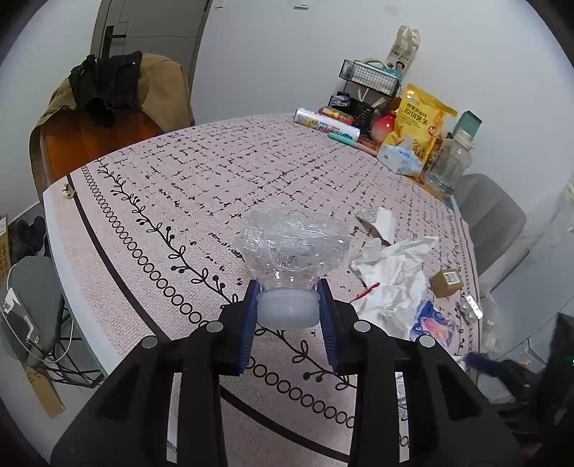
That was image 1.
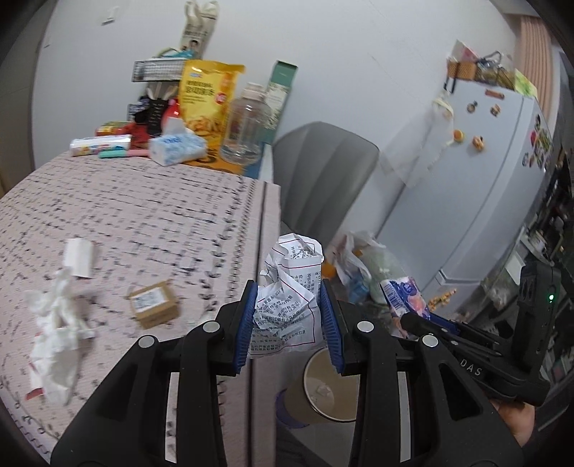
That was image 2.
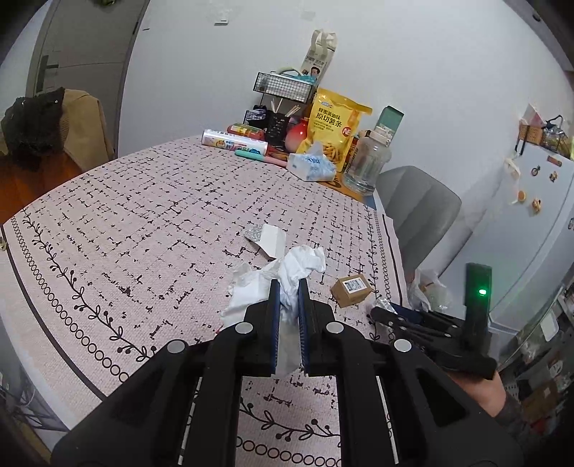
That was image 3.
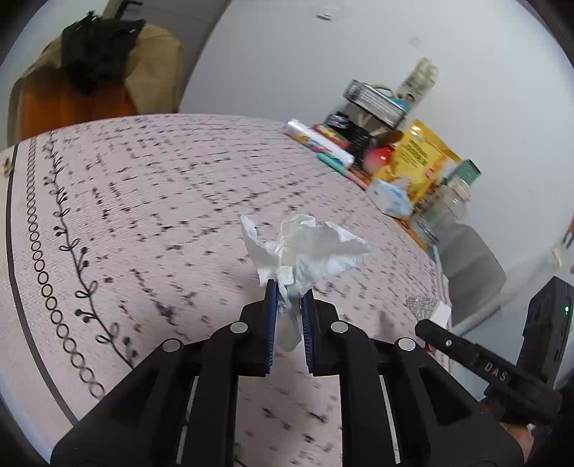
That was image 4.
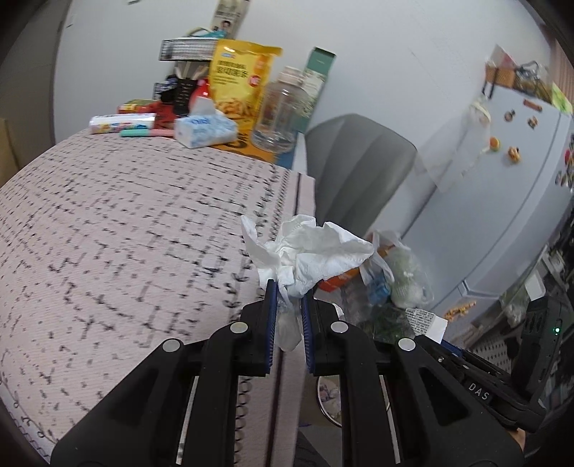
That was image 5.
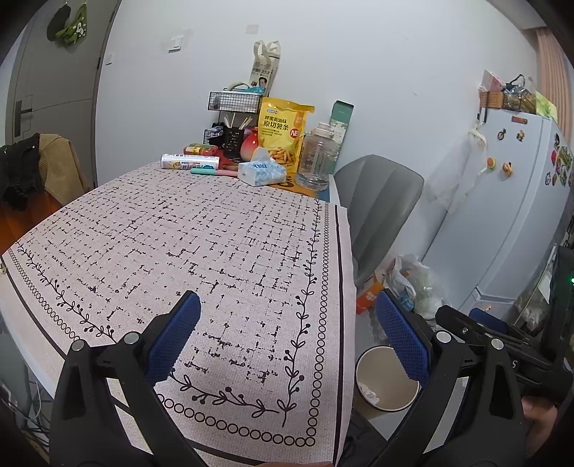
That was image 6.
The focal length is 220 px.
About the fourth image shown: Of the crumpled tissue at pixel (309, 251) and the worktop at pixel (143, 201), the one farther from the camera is the worktop.
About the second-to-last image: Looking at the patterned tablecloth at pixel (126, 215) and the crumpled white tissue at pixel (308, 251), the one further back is the patterned tablecloth.
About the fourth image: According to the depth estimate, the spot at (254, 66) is 105.9 centimetres from the camera.
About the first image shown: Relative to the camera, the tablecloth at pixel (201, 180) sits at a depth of 28.5 centimetres.
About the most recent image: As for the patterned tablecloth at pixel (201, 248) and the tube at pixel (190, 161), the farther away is the tube.
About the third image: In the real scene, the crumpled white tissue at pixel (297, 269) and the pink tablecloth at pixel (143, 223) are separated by 26.3 centimetres, point to point.
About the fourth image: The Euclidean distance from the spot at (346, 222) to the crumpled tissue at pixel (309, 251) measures 27.0 centimetres.
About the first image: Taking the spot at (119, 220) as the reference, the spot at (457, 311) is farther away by 4.2 centimetres.
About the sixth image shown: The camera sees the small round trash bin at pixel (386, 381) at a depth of 61.7 centimetres.
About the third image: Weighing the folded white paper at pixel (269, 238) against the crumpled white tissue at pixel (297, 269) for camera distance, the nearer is the crumpled white tissue.
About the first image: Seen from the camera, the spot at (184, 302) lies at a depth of 16.2 centimetres.
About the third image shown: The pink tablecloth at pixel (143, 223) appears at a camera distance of 27.4 centimetres.
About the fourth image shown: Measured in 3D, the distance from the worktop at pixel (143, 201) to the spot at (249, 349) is 18.2 centimetres.
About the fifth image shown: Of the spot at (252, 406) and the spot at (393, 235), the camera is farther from the spot at (393, 235).
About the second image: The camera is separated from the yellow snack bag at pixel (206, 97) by 55.7 centimetres.
